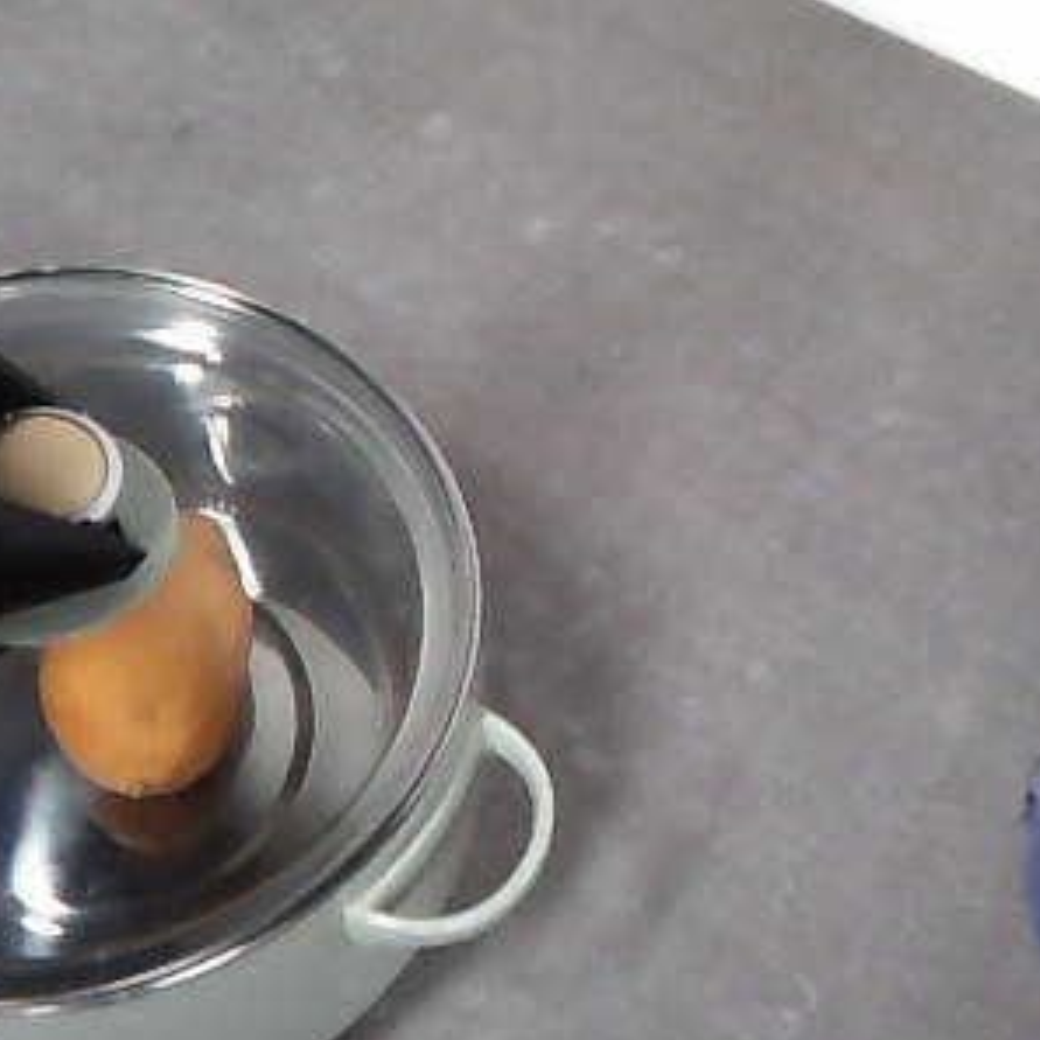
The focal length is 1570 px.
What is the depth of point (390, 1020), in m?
0.524
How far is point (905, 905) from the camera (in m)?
0.556
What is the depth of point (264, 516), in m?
0.530
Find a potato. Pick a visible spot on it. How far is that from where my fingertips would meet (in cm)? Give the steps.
Where the fingertips would meet: pixel (506, 797), depth ≈ 13.4 cm
Potato: pixel (145, 663), depth ≈ 47.7 cm
Forward = object depth - fingertip depth = 47.7 - 13.4 = 34.3 cm
Right of the fingertips ≈ -10.9 cm
Down from the fingertips ≈ 2.6 cm
Distance = sqrt(forward^2 + right^2 + down^2) = sqrt(34.3^2 + (-10.9)^2 + 2.6^2) = 36.1 cm
